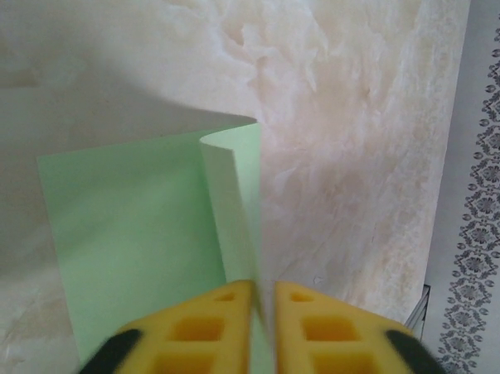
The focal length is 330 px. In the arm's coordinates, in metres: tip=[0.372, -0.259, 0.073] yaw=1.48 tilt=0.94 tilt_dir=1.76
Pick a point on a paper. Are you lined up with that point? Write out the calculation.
Paper: pixel (143, 246)
Spot straight below the gripper: (150, 246)
Error right in the image ≈ -0.002 m
Error up in the image ≈ 0.001 m
Image right, in the arm's axes = (cos(yaw), sin(yaw)) = (cos(1.48), sin(1.48)) = (0.091, 0.996)
Image up, in the arm's axes = (-sin(yaw), cos(yaw)) = (-0.996, 0.091)
Move = error right * image right + error up * image up = -0.002 * (0.091, 0.996) + 0.001 * (-0.996, 0.091) = (-0.001, -0.002) m
Goal = tip + move = (0.372, -0.259) + (-0.001, -0.002) = (0.371, -0.261) m
Distance to move = sqrt((-0.001)^2 + (-0.002)^2) = 0.002 m
Lined up (within 0.02 m)? 0.002 < 0.02, so yes
